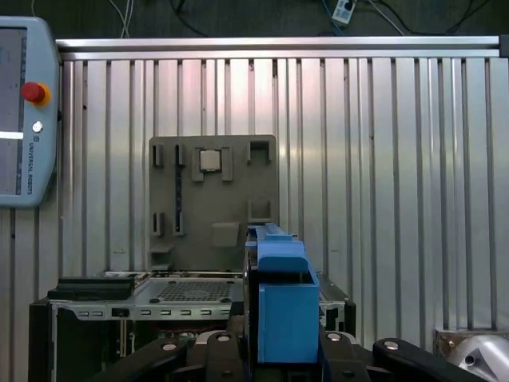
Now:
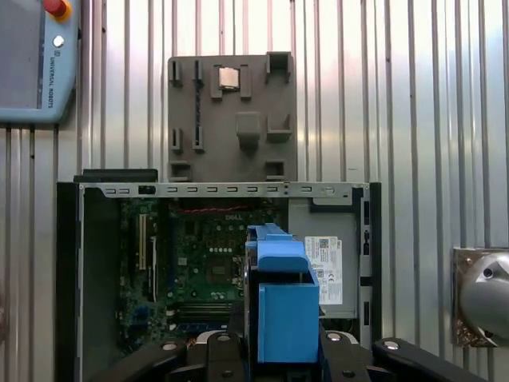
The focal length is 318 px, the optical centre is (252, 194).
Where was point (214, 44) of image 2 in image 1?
[196, 120]
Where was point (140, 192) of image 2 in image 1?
[113, 314]
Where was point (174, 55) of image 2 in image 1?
[155, 134]
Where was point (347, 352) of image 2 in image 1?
on the gripper
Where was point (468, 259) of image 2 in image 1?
[450, 342]
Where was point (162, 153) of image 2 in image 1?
[144, 235]
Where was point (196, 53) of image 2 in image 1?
[177, 133]
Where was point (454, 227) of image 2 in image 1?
[437, 307]
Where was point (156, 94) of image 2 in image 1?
[137, 174]
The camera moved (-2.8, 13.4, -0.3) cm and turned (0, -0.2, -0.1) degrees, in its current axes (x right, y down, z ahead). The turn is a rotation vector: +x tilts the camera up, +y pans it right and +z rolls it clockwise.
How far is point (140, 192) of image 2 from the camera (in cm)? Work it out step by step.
Same point in image 1: (113, 314)
Lens distortion: small
With the camera's turn undone = (113, 314) rotated by (0, 0.2, 0.1) degrees = (114, 314)
Disparity in y = 314 - 192 = 122 px
Pixels from centre = 314 - 194 = 120 px
Depth = (focal length * move down - pixels from centre * move ahead) / disparity = (318 * 13.4 - 120 * (-0.3)) / 122 = (4261.2 - (-36)) / 122 = 4297.2 / 122 = 35.2 cm
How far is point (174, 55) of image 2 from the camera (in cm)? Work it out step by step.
Same point in image 1: (155, 134)
Lens distortion: small
With the camera's turn undone = (155, 134) rotated by (0, 0.2, 0.1) degrees = (156, 134)
Disparity in y = 134 - 55 = 79 px
Pixels from centre = 134 - 194 = -60 px
Depth = (focal length * move down - pixels from centre * move ahead) / disparity = (318 * 13.4 - (-60) * (-0.3)) / 79 = (4261.2 - 18) / 79 = 4243.2 / 79 = 53.7 cm
